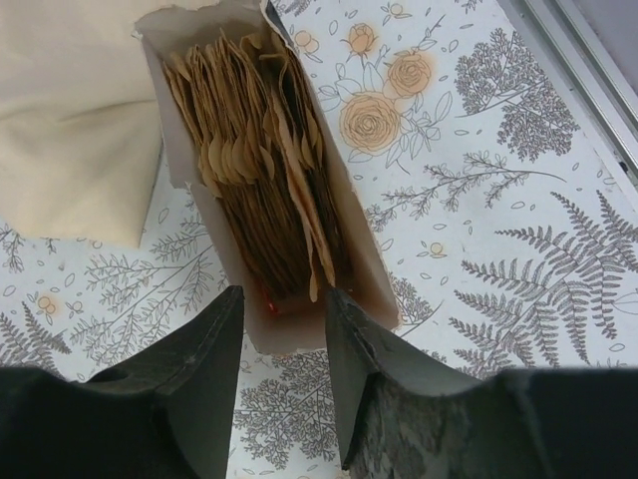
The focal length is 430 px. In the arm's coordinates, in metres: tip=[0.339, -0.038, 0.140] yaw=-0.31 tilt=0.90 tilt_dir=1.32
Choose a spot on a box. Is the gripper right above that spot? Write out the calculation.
Box: at (174, 29)
Going straight down, the gripper lands at: (290, 290)
Error right in the image: about -0.041 m
Error up in the image: about 0.099 m
Image right, in the arm's axes = (cos(yaw), sin(yaw)) = (cos(-0.31), sin(-0.31)) = (0.952, -0.305)
Image up, in the arm's axes = (-sin(yaw), cos(yaw)) = (0.305, 0.952)
Move = error right * image right + error up * image up = -0.041 * (0.952, -0.305) + 0.099 * (0.305, 0.952) = (-0.009, 0.107) m
Target = tip + move = (0.339, -0.038) + (-0.009, 0.107) = (0.330, 0.069) m
Length of the move = sqrt((-0.009)^2 + 0.107^2) = 0.107 m
Lined up (within 0.02 m)? 0.107 >= 0.02, so no
